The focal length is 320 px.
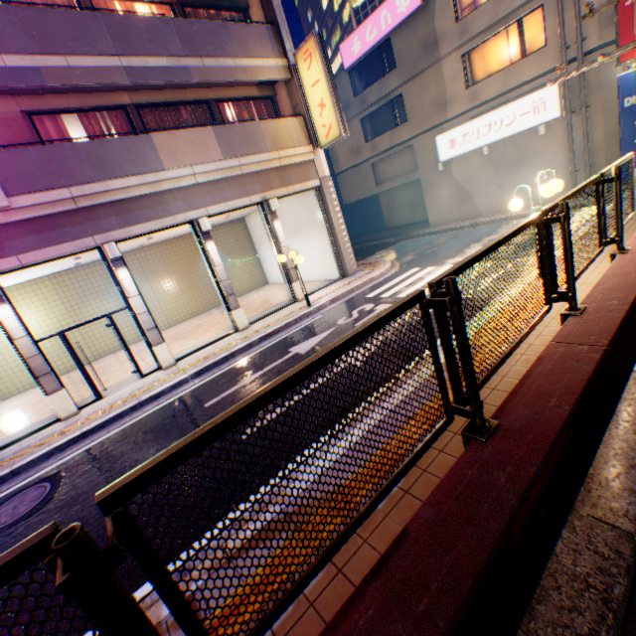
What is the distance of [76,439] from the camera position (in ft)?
25.4

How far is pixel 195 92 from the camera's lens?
1167cm

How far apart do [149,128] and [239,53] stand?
13.6 feet

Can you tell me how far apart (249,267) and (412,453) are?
18.8m

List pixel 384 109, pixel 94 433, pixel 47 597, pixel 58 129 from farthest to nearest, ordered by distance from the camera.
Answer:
pixel 384 109 → pixel 58 129 → pixel 94 433 → pixel 47 597

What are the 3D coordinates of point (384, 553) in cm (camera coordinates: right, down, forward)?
(40, 143, 193)

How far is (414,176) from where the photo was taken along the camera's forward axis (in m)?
21.2

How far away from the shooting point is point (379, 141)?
22.1 metres

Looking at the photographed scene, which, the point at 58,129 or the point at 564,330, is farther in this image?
the point at 58,129

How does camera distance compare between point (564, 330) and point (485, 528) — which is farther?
point (564, 330)

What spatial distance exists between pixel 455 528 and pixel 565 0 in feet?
67.2

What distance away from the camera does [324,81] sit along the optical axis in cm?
1140

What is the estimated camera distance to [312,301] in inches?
502

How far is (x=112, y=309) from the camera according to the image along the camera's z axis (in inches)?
621

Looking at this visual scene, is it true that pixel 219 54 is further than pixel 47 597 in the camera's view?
Yes

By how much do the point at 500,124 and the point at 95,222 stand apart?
18771mm

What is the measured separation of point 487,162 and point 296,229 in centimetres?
1139

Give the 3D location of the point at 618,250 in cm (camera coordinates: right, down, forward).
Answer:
(473, -106, 500)

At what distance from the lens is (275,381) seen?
65.9 inches

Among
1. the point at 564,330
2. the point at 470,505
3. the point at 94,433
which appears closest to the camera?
the point at 470,505

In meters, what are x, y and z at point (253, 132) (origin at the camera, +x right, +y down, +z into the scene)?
(-2.35, -6.80, 11.66)

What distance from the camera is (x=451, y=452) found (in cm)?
373

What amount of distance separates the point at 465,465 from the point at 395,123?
925 inches
